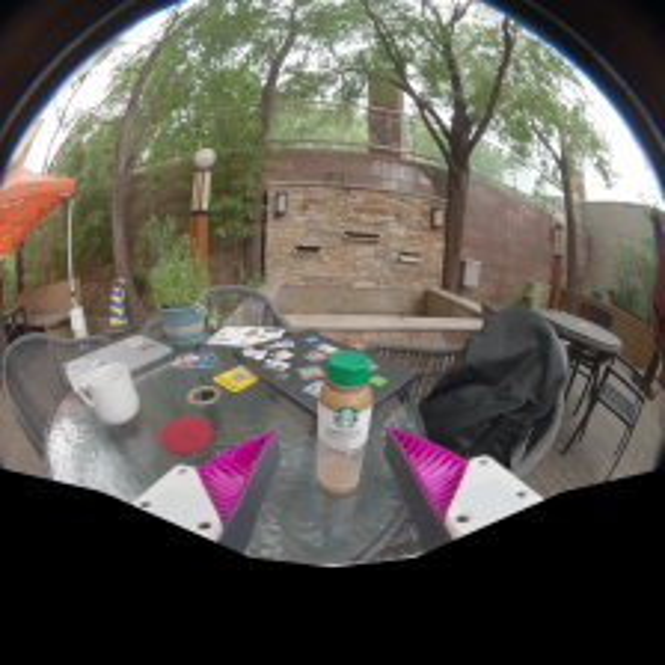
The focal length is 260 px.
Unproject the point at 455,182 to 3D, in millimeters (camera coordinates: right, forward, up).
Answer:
(1810, 3033, 2176)

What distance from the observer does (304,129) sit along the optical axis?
2.85m

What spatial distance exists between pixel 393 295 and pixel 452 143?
2.60m

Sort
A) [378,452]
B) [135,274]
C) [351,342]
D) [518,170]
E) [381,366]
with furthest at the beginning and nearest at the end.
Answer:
[518,170] → [135,274] → [351,342] → [381,366] → [378,452]

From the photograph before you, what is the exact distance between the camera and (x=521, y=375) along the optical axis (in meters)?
0.40

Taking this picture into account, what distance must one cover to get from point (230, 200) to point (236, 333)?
2.28 metres

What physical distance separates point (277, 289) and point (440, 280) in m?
2.44

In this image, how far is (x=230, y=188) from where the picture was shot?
7.903 ft

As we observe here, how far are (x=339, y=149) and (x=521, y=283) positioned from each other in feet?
13.47

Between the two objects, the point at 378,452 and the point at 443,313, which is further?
the point at 443,313

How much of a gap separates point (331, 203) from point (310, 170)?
581 mm

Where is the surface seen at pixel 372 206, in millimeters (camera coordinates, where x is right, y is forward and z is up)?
(549, 3229, 1696)

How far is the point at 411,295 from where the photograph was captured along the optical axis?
3.70 metres

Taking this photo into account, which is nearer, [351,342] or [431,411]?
[431,411]

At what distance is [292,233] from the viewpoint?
3.21 meters

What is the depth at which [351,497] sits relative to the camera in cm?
25.9

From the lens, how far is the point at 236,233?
2.69m

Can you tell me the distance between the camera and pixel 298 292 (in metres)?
3.45

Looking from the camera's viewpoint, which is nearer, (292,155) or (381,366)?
(381,366)

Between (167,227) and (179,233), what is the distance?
34.63 inches

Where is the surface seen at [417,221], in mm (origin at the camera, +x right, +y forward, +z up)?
(1217, 3360, 1575)

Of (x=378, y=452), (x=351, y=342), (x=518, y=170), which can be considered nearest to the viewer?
(x=378, y=452)

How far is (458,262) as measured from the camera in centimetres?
356.3
